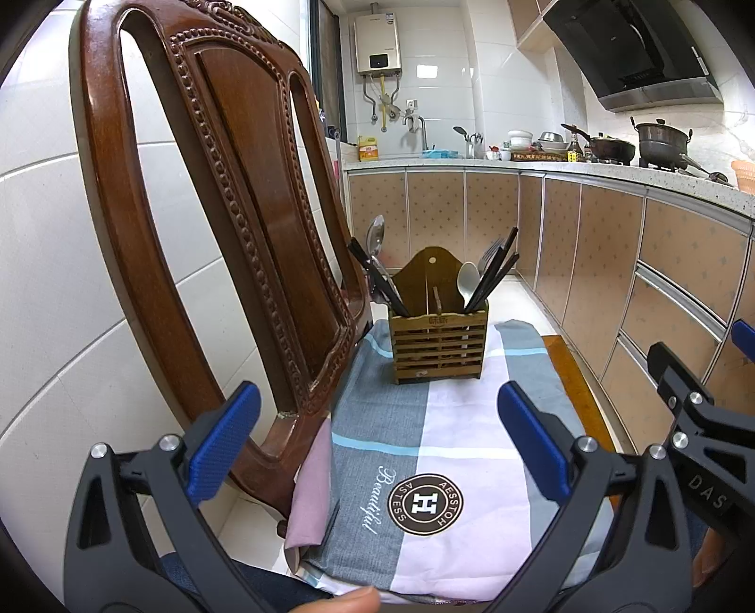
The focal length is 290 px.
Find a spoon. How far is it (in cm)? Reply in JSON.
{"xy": [467, 279], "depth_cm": 42.1}
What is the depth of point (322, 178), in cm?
44.4
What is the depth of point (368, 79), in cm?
187.9
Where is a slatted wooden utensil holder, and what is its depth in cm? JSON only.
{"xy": [439, 343], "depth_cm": 41.4}
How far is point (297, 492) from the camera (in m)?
0.229
